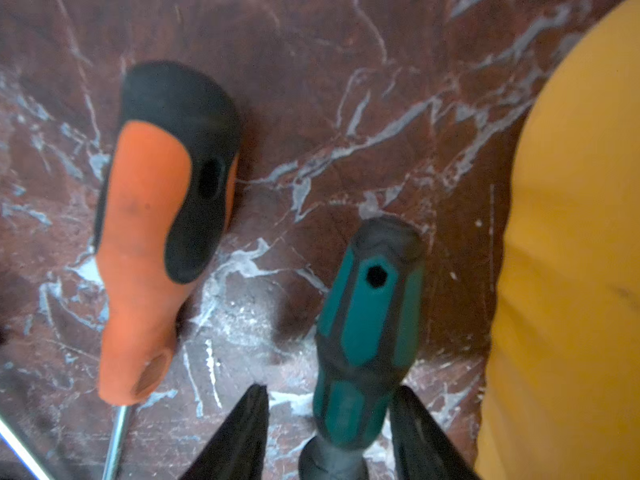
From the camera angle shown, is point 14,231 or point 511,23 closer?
point 511,23

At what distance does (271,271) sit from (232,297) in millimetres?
18

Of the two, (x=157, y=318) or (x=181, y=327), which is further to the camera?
(x=181, y=327)

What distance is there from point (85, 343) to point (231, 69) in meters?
0.113

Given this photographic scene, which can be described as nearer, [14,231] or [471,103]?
[471,103]

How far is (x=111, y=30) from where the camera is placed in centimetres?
7.9

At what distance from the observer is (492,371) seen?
0.302 ft

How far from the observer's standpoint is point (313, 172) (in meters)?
0.086

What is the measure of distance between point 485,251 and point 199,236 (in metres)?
0.090

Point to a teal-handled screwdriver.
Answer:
[368, 325]

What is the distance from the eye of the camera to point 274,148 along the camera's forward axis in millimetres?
85

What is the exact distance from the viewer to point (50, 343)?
11.1 cm

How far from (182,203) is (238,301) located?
47mm

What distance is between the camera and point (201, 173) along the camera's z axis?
0.066m

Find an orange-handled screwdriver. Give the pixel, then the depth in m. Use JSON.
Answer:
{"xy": [148, 233], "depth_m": 0.063}

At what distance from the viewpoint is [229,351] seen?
108 mm

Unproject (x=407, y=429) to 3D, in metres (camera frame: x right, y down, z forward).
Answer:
(0.025, 0.050, 0.076)

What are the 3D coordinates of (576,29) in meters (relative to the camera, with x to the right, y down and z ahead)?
(0.070, -0.053, 0.071)

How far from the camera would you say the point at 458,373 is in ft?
0.342
